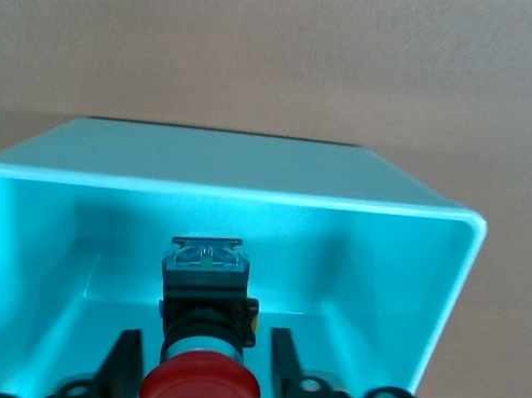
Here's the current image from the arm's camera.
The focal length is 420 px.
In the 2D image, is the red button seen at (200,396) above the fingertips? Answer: no
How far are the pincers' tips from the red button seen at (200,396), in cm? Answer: 3.9
